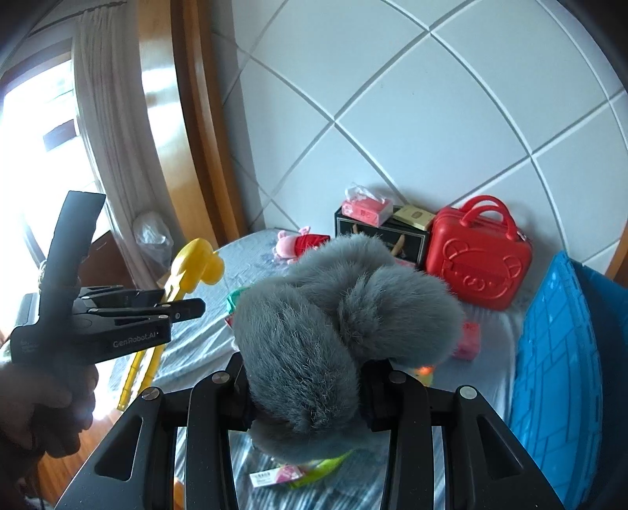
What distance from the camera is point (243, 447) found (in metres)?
0.373

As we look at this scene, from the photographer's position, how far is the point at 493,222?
48.6cm

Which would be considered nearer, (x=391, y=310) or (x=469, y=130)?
(x=391, y=310)

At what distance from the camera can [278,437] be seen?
7.8 cm

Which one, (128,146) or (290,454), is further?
(128,146)

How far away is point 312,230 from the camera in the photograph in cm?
94.5

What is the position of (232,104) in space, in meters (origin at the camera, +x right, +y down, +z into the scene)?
(-0.298, -0.636, 0.750)

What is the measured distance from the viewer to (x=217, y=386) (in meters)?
0.072

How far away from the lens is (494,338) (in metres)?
0.489

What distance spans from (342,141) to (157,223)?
1255 mm

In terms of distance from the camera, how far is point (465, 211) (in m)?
0.532

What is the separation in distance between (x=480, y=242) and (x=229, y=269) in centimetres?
78.0

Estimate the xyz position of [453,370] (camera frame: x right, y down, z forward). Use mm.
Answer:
(333, 235, 454)

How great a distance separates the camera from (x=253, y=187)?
37.99 inches

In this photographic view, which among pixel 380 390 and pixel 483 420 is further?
pixel 380 390

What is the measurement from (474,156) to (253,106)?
744mm

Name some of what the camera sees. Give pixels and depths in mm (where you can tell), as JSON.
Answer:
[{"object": "blue crate", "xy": [557, 353]}, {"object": "grey furry toy", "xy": [338, 310], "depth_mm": 93}]

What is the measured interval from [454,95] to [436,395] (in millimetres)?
689
